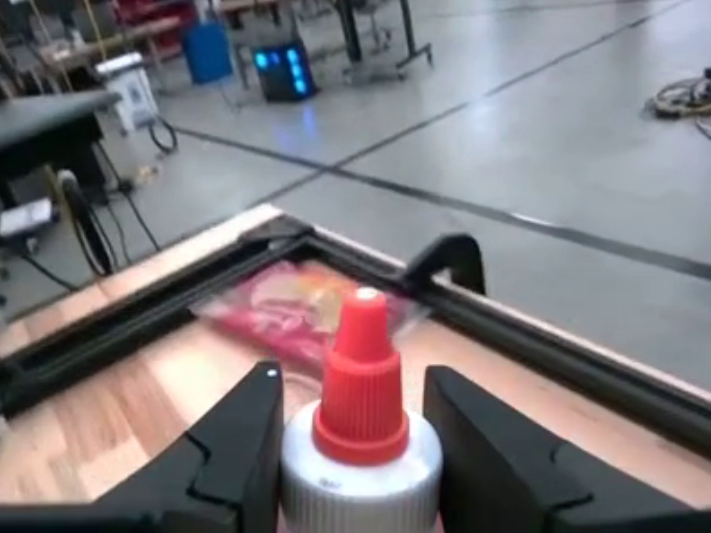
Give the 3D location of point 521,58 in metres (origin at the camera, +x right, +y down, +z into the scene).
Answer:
(1.204, -1.525, 4.469)

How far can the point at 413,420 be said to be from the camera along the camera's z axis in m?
0.093

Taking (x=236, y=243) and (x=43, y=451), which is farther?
(x=236, y=243)

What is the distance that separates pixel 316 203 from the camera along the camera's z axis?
9.936 feet

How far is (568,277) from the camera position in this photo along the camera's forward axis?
2.003m

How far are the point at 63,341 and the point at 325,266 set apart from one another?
250 mm

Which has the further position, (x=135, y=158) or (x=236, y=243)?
(x=135, y=158)

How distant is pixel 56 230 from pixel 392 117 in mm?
2254

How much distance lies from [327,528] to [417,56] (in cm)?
521.8

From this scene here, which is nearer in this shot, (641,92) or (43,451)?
(43,451)

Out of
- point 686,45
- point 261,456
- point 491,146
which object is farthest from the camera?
point 686,45

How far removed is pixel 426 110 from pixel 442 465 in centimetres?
400.6

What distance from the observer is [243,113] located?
194.91 inches

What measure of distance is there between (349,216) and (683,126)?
1609 mm

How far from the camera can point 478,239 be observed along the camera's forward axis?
2356 millimetres

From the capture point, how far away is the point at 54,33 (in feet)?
15.557

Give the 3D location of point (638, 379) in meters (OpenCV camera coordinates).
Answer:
(0.159, 0.064, 0.343)

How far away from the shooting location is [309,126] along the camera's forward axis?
422.7 cm

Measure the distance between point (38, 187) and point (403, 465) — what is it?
4.035 meters

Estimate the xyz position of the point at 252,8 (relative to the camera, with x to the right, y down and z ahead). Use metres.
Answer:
(-0.917, -2.270, 5.150)

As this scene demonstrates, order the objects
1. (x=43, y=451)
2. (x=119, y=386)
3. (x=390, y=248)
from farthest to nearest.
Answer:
(x=390, y=248) → (x=119, y=386) → (x=43, y=451)

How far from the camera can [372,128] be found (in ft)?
12.631

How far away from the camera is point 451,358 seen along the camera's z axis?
0.412 metres
